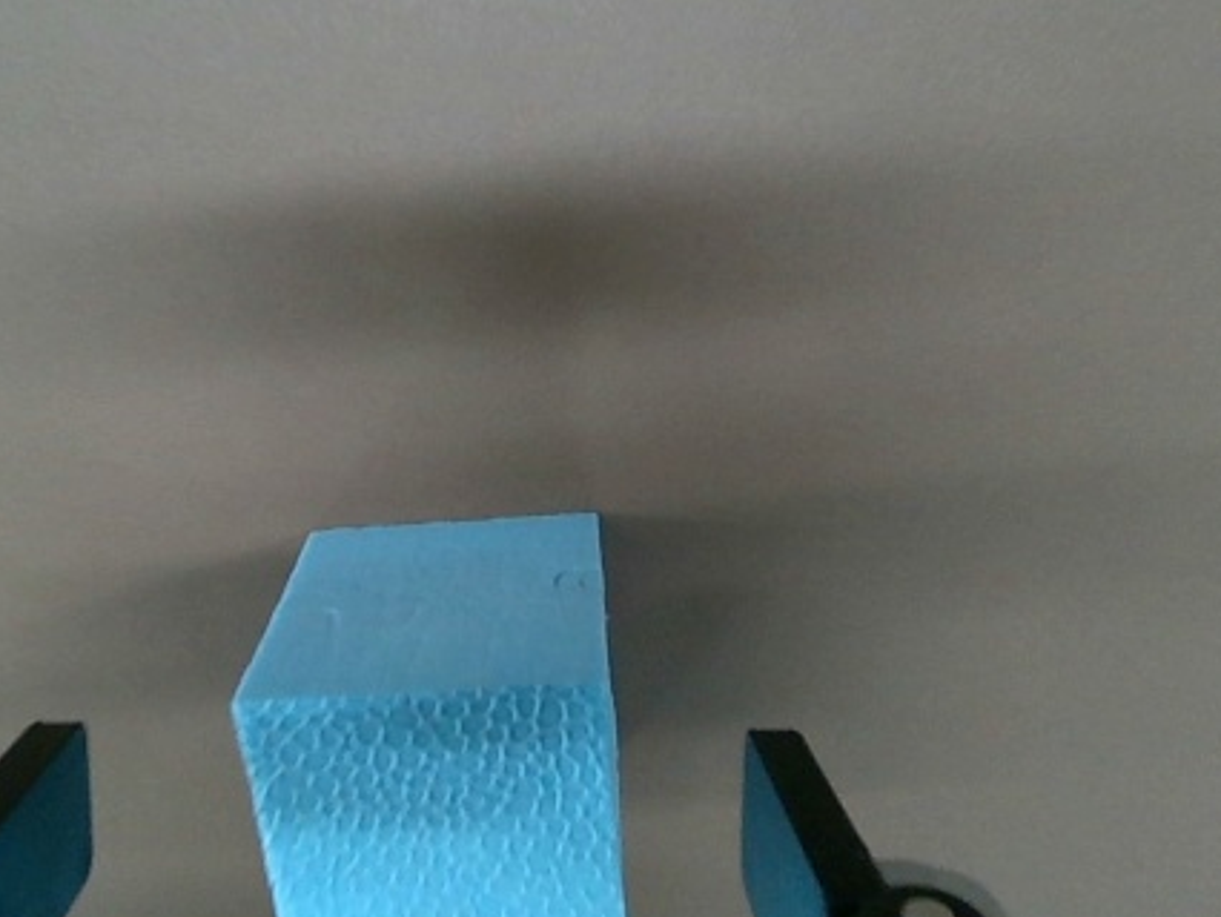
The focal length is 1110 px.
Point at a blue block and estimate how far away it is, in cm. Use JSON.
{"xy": [419, 706], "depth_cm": 15.4}
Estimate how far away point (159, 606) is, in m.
0.224
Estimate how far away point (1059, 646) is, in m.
0.218
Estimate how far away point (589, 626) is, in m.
0.169
